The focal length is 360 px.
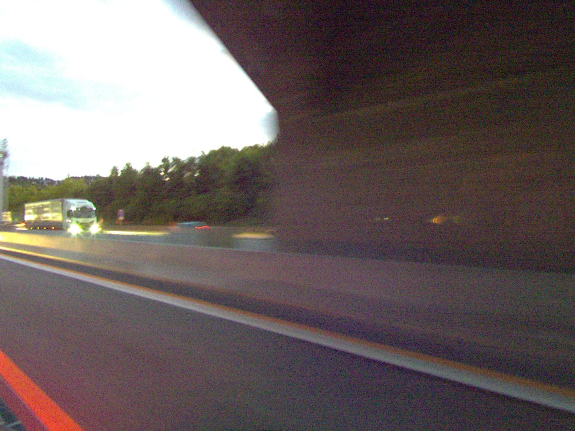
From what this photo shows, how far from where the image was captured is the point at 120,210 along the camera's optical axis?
225ft

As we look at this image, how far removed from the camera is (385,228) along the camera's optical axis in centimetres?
798

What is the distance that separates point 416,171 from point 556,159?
2298 millimetres

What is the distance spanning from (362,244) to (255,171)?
45397mm

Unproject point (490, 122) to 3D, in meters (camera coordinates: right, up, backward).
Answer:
(3.72, 1.66, -6.78)

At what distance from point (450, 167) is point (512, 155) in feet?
3.41

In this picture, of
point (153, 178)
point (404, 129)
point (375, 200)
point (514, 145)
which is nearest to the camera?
point (514, 145)

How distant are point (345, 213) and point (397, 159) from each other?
5.54 feet

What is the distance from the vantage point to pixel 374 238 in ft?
26.7

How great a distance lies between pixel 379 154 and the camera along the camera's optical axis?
8164 mm

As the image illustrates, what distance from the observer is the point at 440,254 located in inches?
284

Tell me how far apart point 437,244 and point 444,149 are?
72.1 inches

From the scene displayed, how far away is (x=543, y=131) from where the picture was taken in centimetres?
630

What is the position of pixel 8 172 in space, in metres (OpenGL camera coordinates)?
(-21.08, 3.14, -26.04)

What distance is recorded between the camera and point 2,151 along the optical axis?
85.4 ft

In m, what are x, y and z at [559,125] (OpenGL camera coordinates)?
(4.48, 1.44, -6.16)

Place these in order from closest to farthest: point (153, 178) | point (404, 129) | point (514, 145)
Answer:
point (514, 145) < point (404, 129) < point (153, 178)

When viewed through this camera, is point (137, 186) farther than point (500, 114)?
Yes

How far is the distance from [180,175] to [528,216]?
192 ft

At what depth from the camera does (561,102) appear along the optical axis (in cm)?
609

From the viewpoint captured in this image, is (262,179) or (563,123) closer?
(563,123)

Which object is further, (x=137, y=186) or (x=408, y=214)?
(x=137, y=186)

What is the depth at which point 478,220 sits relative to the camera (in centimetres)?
687
